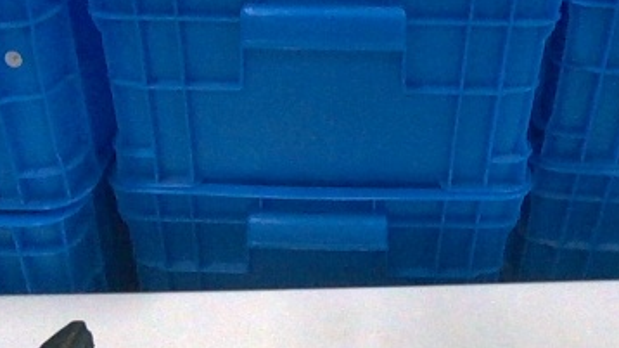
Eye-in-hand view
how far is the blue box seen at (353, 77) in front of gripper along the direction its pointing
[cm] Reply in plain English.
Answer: Moving straight along its axis, the tool tip reaches the level of the blue box seen at (353, 77) after 36.1 centimeters.
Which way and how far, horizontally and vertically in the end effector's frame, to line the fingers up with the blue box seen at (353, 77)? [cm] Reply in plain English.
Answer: In the tool frame, pointing the fingers straight at the blue box seen at (353, 77) calls for a shift of 1.2 centimeters right and 10.9 centimeters down.
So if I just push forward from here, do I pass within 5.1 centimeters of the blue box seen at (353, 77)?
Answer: No.
